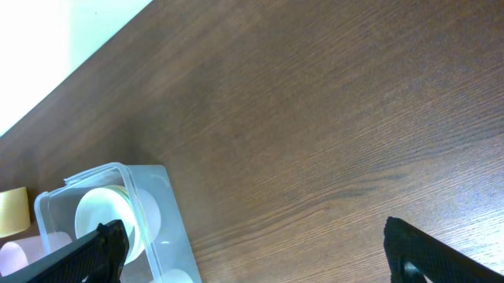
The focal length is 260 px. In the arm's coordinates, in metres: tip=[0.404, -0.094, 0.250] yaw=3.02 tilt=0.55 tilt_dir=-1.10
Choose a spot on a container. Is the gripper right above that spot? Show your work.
Container: pixel (165, 260)
Where the gripper would land: (314, 171)
Error right in the image ≈ -0.184 m
Error up in the image ≈ -0.119 m
Image right, in the arm's axes = (cos(yaw), sin(yaw)) = (cos(3.02), sin(3.02)) = (-0.993, 0.121)
Image up, in the arm's axes = (-sin(yaw), cos(yaw)) = (-0.121, -0.993)
Move = error right × image right + error up × image up = -0.184 × (-0.993, 0.121) + (-0.119) × (-0.121, -0.993) = (0.197, 0.096) m
Target = tip + move = (0.404, -0.094) + (0.197, 0.096) = (0.601, 0.002) m
Length of the move = √(0.197² + 0.096²) = 0.219 m
Lined up (within 0.02 m)? 0.219 ≥ 0.02, so no
